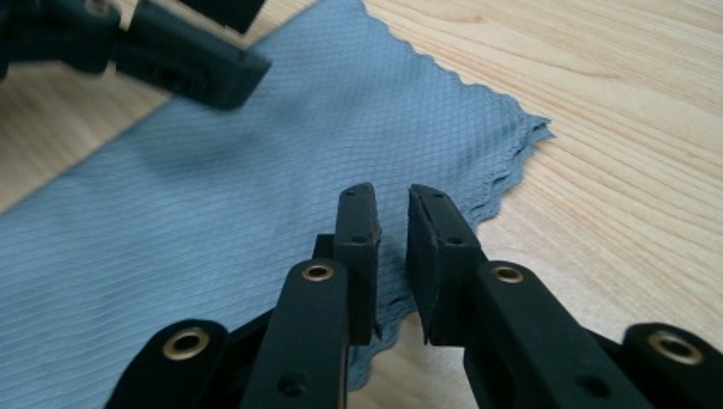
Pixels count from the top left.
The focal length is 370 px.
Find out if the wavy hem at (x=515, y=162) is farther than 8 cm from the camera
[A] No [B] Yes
B
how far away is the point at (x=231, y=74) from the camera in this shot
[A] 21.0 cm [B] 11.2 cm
B
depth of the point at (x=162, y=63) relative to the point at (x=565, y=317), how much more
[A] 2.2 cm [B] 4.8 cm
B
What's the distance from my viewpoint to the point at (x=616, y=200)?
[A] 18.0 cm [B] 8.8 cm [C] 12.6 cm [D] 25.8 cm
C
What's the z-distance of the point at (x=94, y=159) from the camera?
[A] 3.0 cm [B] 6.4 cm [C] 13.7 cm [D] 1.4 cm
C
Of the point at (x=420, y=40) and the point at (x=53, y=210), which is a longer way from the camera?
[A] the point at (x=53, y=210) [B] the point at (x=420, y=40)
B
